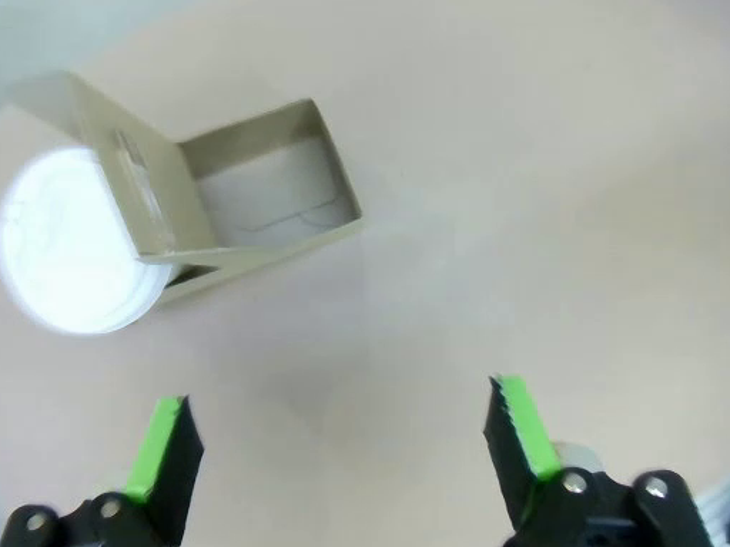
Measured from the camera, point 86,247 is 8.3 inches away.
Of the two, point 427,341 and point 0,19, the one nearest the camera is point 427,341.
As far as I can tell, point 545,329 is 15.8 inches from the camera.
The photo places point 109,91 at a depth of 15.4 inches.
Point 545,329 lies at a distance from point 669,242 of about 5.7 inches.
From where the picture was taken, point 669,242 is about 16.0 inches away.
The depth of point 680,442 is 15.9 inches.
